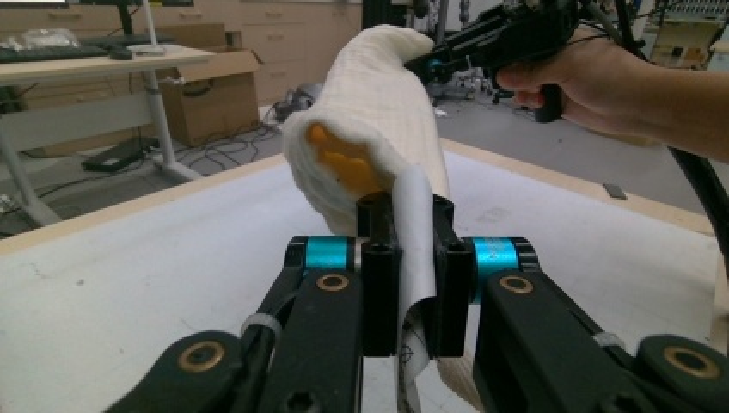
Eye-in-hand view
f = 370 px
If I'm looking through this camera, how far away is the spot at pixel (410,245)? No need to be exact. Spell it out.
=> nine centimetres
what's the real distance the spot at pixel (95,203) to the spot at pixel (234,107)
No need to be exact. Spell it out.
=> one hundred eight centimetres
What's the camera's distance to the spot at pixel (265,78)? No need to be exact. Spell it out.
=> two hundred ninety-one centimetres
